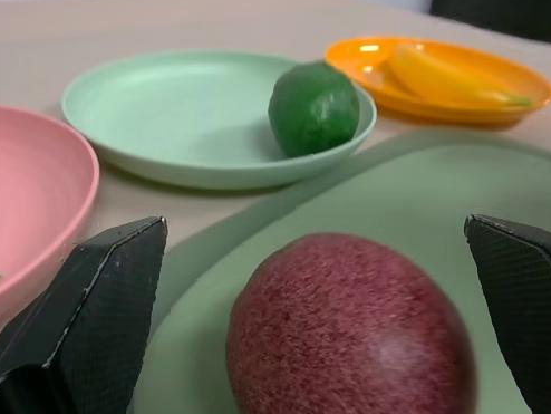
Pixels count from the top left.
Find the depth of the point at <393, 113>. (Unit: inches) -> 13.6 in, roughly.
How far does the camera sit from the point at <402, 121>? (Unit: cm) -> Estimated at 33.3 cm.
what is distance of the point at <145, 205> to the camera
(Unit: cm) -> The point at <145, 205> sits about 21.6 cm away.
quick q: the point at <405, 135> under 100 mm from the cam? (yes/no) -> No
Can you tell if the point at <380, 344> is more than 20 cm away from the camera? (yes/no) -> No
